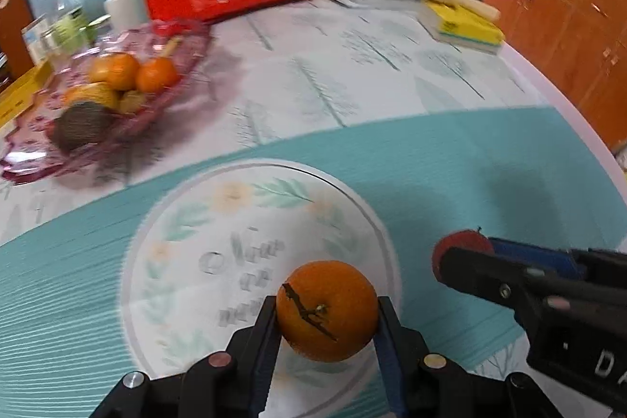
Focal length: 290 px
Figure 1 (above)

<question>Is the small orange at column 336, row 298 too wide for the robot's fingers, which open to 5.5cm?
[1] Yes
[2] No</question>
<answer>[2] No</answer>
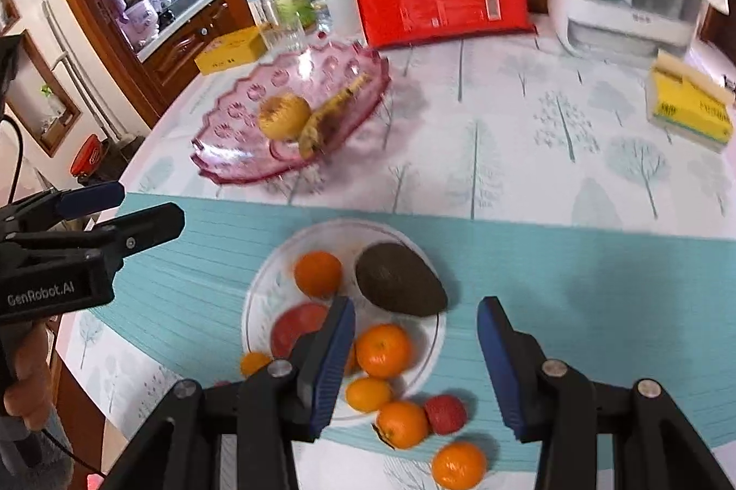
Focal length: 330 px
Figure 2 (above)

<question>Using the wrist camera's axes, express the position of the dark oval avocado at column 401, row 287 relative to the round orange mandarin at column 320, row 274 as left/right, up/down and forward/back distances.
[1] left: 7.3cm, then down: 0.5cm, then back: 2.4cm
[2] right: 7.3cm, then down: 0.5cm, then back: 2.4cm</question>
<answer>[2] right: 7.3cm, then down: 0.5cm, then back: 2.4cm</answer>
